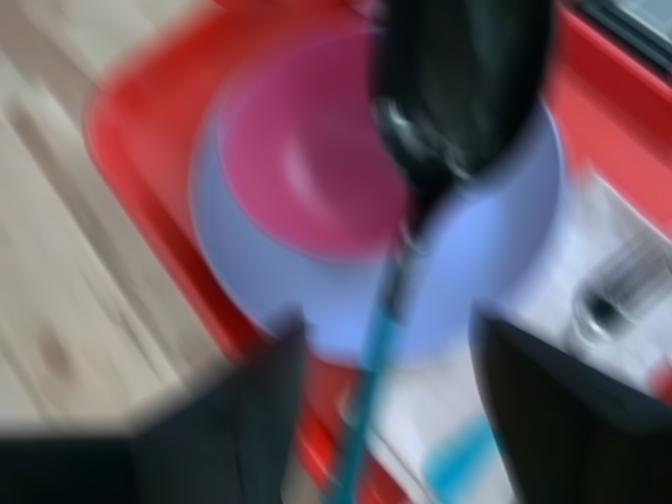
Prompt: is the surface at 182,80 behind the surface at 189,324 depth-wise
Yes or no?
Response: yes

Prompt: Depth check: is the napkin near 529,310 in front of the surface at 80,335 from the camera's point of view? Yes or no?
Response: yes

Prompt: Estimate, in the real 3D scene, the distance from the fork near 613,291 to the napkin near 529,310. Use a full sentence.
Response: As the crow flies, the fork near 613,291 to the napkin near 529,310 is 5.5 centimetres.

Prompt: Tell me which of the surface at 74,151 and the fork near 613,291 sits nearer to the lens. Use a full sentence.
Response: Of the surface at 74,151 and the fork near 613,291, the camera is closer to the fork near 613,291.

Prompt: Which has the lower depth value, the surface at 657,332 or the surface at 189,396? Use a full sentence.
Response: Depth-wise, of the surface at 657,332 and the surface at 189,396, the nearer is the surface at 189,396.

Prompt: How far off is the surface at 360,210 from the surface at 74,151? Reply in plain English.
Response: Straight-line distance, the surface at 74,151 to the surface at 360,210: 26.4 centimetres.

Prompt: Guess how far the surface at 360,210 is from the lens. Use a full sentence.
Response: The distance between the lens and the surface at 360,210 is 31.7 centimetres.

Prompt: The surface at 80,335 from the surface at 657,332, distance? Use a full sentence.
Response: Measured point to point, the surface at 80,335 and the surface at 657,332 are 40.2 centimetres apart.

